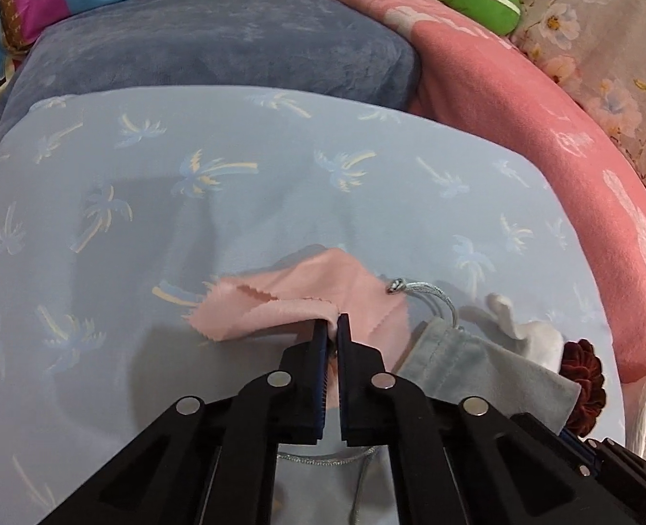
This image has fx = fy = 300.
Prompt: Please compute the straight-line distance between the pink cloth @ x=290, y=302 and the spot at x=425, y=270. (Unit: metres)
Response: ~0.091 m

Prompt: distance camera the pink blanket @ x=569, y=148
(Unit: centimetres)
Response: ~29.6 cm

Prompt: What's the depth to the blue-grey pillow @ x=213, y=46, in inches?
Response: ~11.1 in

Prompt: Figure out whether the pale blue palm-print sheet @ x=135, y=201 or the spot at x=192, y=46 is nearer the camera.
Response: the pale blue palm-print sheet @ x=135, y=201

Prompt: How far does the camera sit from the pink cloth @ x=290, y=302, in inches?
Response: ~5.4 in

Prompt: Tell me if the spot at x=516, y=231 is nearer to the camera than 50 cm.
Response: yep

